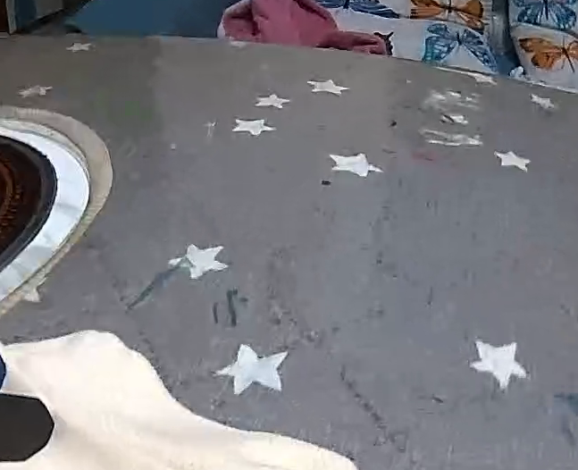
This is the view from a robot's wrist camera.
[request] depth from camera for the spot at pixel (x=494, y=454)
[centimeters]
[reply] It's 19.2cm away.
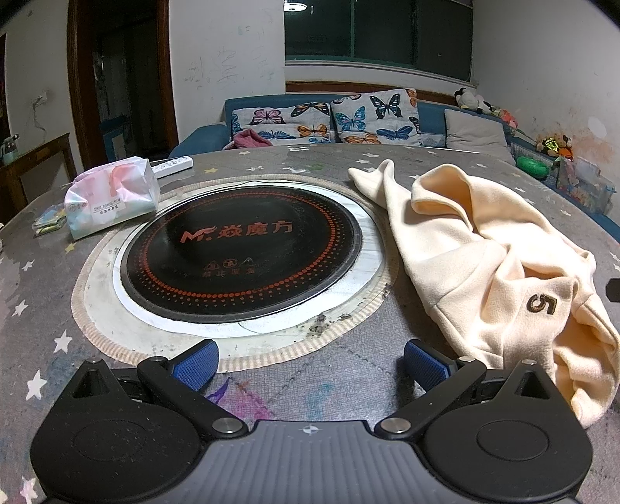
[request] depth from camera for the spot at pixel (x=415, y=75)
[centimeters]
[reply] It's 207.7cm away.
